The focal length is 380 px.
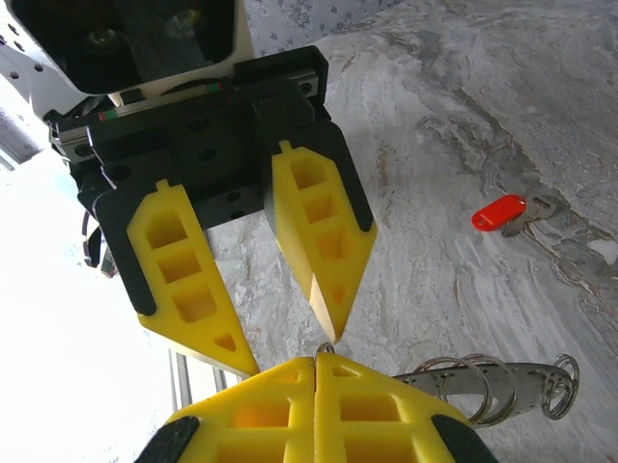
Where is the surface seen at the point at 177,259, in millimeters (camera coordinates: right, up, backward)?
(-40, -8, -113)

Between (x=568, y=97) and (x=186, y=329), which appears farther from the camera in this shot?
(x=568, y=97)

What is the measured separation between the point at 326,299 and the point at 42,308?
41.7 cm

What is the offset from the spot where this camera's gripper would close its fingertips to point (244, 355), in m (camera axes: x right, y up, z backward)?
(-0.020, -0.001, -0.016)

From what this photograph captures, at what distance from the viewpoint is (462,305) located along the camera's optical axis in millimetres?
282

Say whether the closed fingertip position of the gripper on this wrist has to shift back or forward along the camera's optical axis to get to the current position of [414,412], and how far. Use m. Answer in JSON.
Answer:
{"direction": "back", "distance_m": 0.029}

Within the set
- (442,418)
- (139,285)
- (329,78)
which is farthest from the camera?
(329,78)

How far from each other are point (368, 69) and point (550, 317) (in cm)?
39.8

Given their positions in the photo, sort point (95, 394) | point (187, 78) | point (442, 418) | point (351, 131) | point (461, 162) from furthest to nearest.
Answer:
point (351, 131) → point (461, 162) → point (95, 394) → point (187, 78) → point (442, 418)

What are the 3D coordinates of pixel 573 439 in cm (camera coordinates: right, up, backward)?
(15.1, -11.9, -21.5)

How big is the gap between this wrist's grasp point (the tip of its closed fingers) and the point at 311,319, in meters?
0.218

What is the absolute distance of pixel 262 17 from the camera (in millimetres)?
625

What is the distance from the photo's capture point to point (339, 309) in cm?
11.8

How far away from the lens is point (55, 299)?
0.408m

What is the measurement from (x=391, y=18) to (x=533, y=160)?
383 millimetres

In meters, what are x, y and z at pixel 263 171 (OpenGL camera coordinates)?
(-0.018, 0.024, -0.147)

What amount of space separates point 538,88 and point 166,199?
437 millimetres

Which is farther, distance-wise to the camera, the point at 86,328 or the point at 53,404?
the point at 86,328

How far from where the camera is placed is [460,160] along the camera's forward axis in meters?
0.372

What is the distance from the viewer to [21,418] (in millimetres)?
327

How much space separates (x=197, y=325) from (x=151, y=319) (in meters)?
0.013

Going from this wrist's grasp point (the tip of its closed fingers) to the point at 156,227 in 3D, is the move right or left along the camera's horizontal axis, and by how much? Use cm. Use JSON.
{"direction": "left", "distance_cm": 4.8}

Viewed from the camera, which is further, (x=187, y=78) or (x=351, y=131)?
(x=351, y=131)

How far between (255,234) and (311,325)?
12.2 cm

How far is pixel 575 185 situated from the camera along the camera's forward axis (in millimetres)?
318

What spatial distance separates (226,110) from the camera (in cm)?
12.7

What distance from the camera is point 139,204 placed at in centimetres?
11.4
